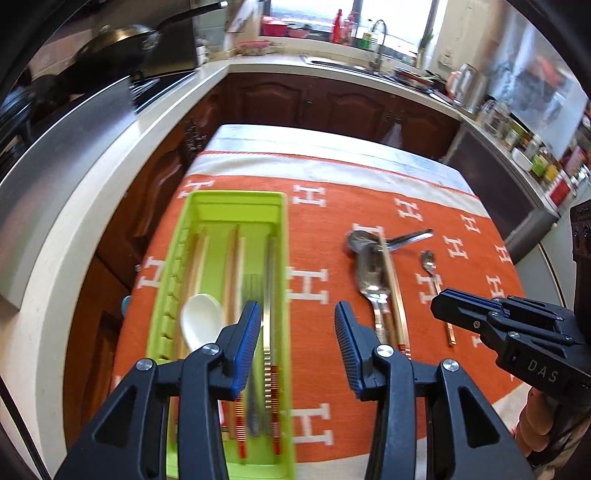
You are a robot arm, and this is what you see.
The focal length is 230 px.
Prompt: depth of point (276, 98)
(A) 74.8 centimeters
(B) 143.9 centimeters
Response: A

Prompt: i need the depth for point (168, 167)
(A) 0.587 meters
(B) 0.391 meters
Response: B

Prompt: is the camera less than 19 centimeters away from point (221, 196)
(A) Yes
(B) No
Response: B

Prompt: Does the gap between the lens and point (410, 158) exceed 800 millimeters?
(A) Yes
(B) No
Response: B

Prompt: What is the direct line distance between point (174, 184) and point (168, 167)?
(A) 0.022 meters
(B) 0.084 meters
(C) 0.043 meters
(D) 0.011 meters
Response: C

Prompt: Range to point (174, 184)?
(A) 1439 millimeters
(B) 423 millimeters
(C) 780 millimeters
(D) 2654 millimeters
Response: B

